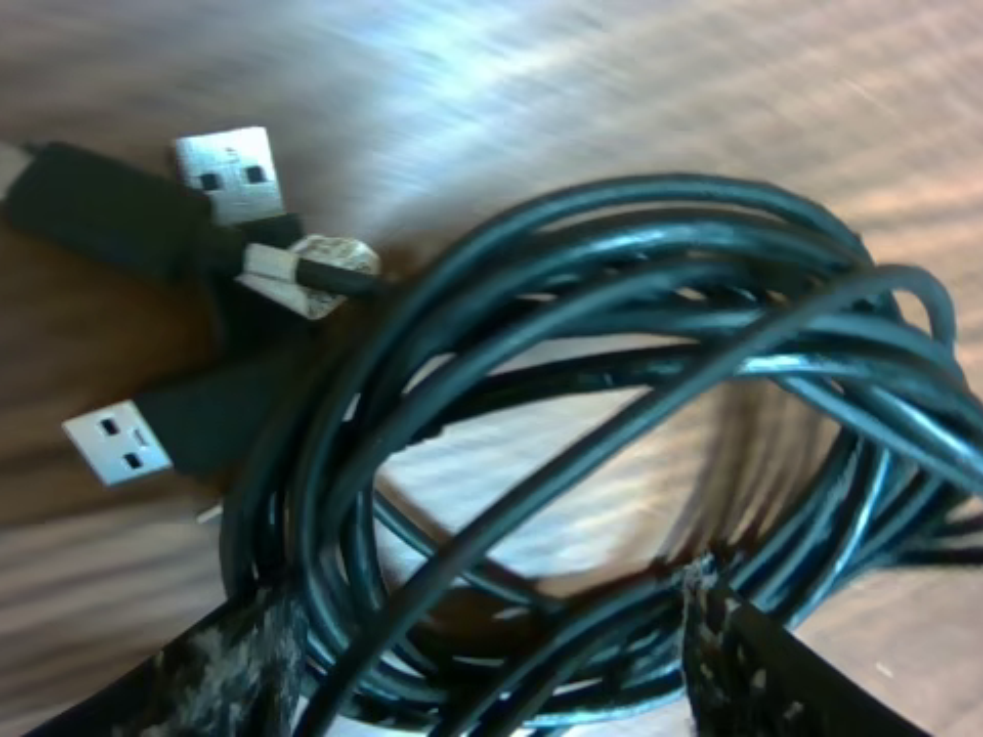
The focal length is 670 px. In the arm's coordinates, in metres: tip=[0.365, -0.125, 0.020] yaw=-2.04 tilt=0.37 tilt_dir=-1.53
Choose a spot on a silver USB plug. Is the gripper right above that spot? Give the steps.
Silver USB plug: pixel (224, 160)
Going straight down, the gripper lands at: (447, 508)
Error right in the picture ≈ -0.032 m
Error up in the picture ≈ 0.061 m
Picture right, in the arm's axes = (cos(yaw), sin(yaw)) = (cos(-2.04), sin(-2.04)) = (-0.452, -0.892)
Picture up, in the arm's axes = (-sin(yaw), cos(yaw)) = (0.892, -0.452)
Move = error right · picture right + error up · picture up = -0.032 · (-0.452, -0.892) + 0.061 · (0.892, -0.452) = (0.069, 0.001) m
Goal = tip + move = (0.365, -0.125) + (0.069, 0.001) = (0.434, -0.124) m
Length of the move = √(0.069² + 0.001²) = 0.069 m
Lined up (within 0.02 m)? 0.069 ≥ 0.02, so no
